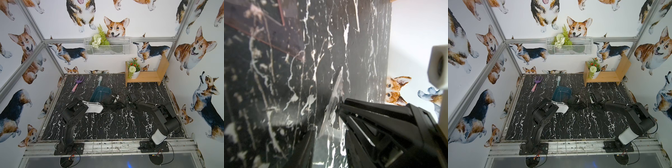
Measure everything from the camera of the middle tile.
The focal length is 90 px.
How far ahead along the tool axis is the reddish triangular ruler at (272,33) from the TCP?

0.6cm

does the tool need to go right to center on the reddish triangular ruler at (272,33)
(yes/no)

No

